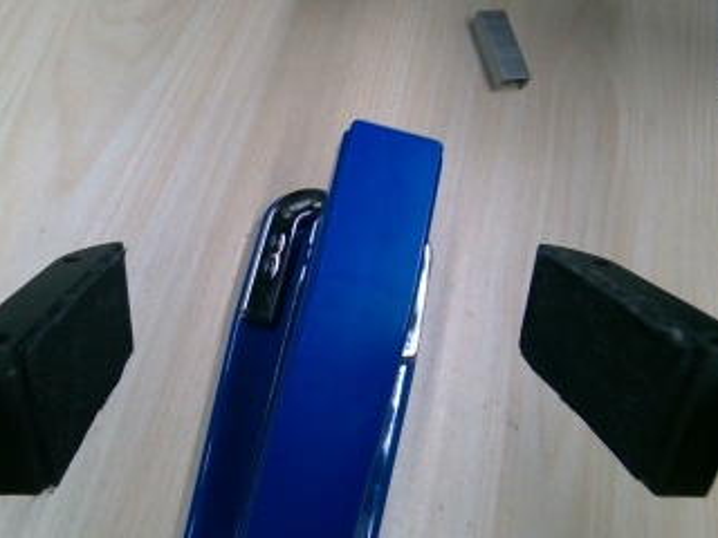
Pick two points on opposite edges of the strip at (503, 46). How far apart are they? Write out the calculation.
True span ≈ 1.5 cm
Opposite edges: (481, 55), (517, 42)
Span in pixels = √((517 − 481)² + (55 − 42)²) = 38 px
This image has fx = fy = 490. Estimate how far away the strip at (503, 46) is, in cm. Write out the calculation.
Depth = focal length × true span ÷ span in pixels = 490 × 1.5 ÷ 38 = 19.3 cm
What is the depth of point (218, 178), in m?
0.173
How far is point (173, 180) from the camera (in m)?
0.171
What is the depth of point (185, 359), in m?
0.150
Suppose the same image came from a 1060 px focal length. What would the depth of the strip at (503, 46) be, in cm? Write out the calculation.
Depth = focal length × true span ÷ span in pixels = 1060 × 1.5 ÷ 38 = 41.8 cm
